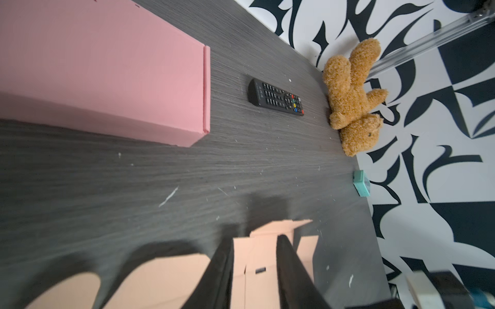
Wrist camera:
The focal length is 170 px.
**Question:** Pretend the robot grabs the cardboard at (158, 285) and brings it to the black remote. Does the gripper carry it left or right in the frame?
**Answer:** right

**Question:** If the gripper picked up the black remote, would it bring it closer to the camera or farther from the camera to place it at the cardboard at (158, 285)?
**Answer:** closer

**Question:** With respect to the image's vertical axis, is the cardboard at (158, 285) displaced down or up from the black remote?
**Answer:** down

